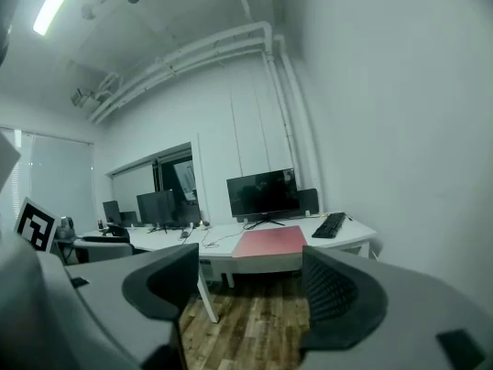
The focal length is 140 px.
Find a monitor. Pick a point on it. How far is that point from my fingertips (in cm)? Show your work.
Where the fingertips would meet: pixel (240, 245), depth ~ 10.7 cm
Monitor: pixel (272, 191), depth ~ 120.9 cm
Ahead = object depth - fingertip depth = 120.9 - 10.7 = 110.2 cm
Right of the fingertips ~ 21.2 cm
Down from the fingertips ~ 4.6 cm
Total distance = sqrt(ahead**2 + right**2 + down**2) = sqrt(110.2**2 + 21.2**2 + 4.6**2) = 112.3 cm
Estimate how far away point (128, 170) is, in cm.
206.0
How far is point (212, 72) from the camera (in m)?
1.608
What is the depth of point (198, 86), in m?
1.638
